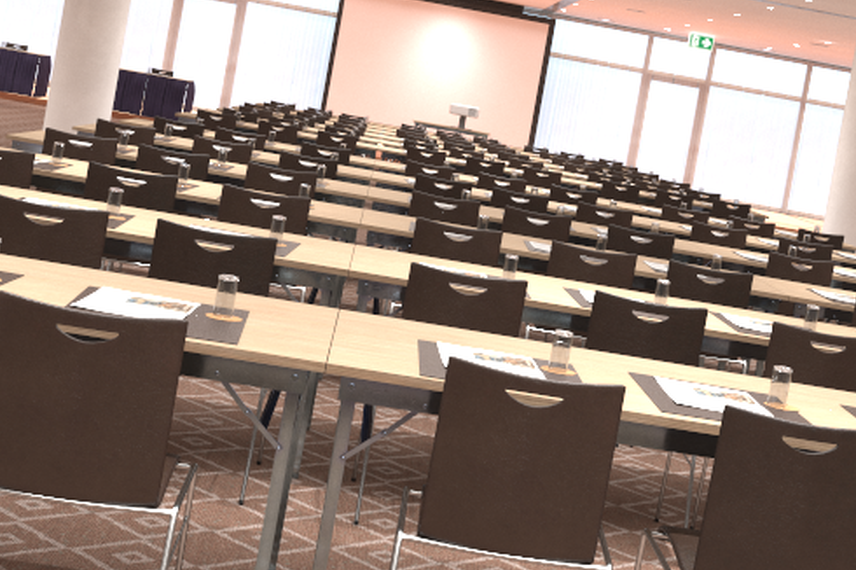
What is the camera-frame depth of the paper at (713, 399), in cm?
442.2
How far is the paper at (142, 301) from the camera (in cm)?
426.9
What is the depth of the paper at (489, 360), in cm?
435.5
